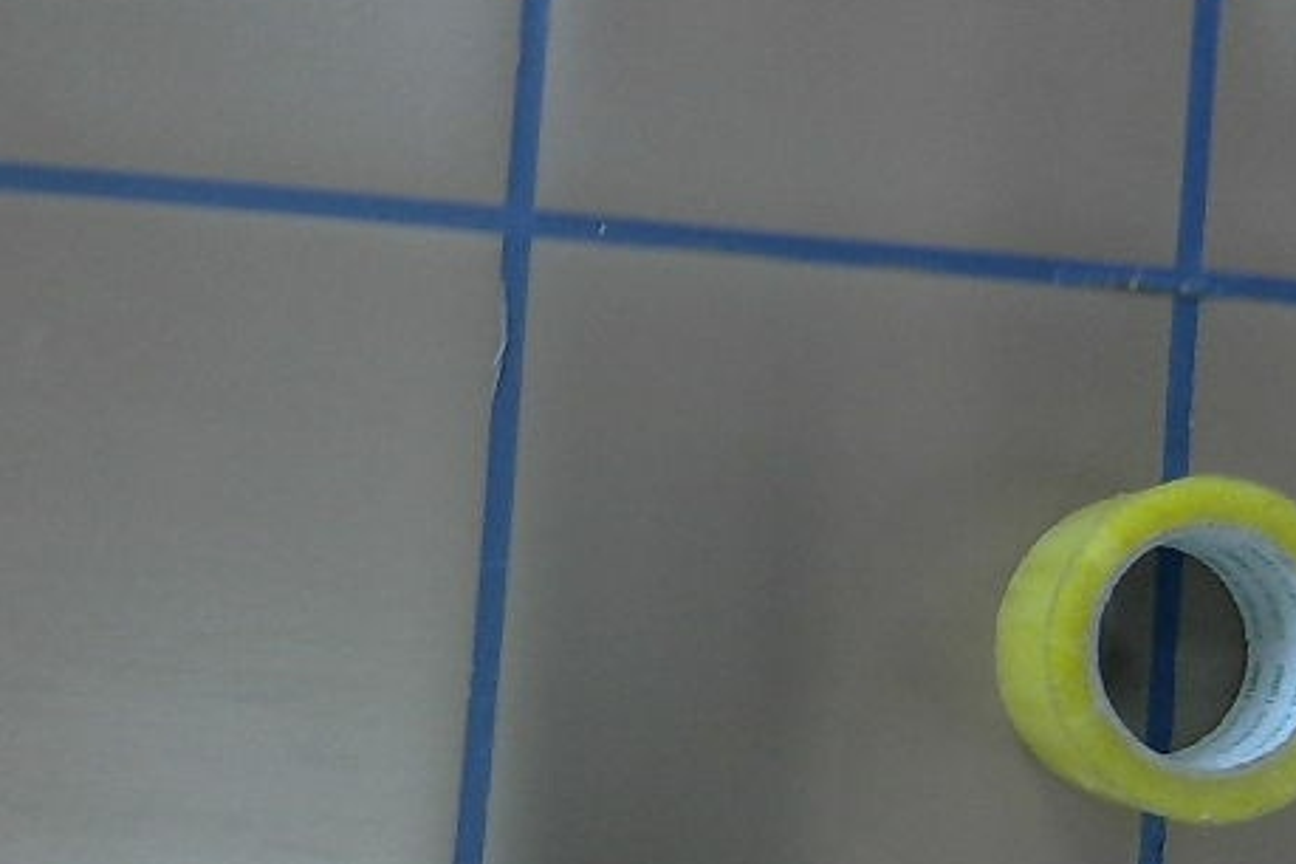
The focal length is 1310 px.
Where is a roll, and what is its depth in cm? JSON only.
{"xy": [1286, 729], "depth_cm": 37.4}
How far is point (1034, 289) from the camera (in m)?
0.394
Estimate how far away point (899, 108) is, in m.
0.392
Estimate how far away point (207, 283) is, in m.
0.369
